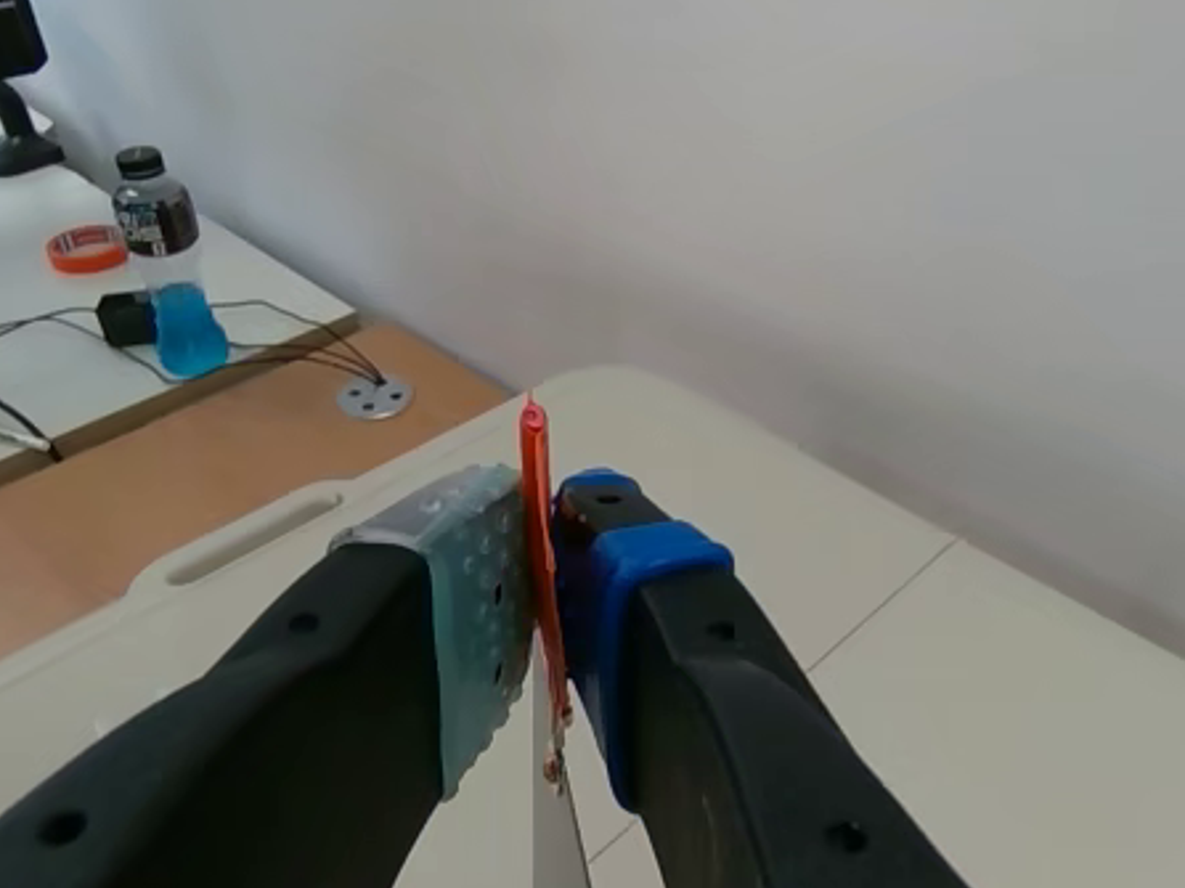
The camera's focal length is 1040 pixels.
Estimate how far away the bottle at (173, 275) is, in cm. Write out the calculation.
Actual size ≈ 22.7 cm
Opposite edges: (135, 146), (203, 372)
Size in the image = √((203 − 135)² + (372 − 146)²) = 236 px
Distance from the camera = focal length × actual size / size in the image = 1040 × 22.7 / 236 = 100.0 cm
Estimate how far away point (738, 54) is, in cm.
67.8
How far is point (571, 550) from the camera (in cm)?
11.7
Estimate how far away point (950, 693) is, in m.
0.483
